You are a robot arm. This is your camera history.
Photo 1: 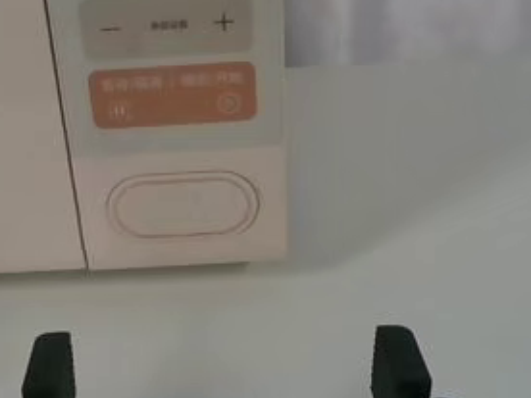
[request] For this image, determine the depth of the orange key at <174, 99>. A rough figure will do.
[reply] 0.27 m
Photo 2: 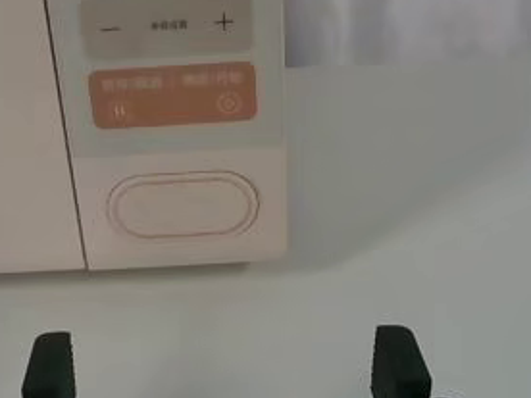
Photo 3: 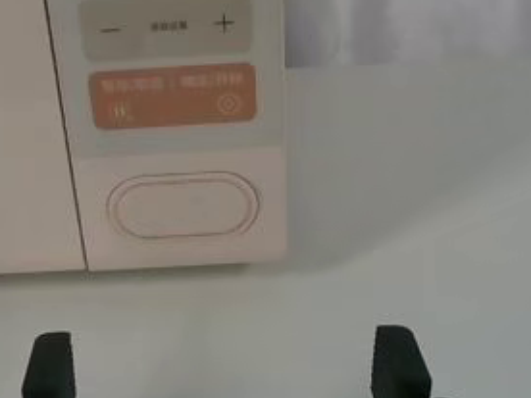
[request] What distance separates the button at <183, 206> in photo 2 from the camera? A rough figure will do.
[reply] 0.29 m
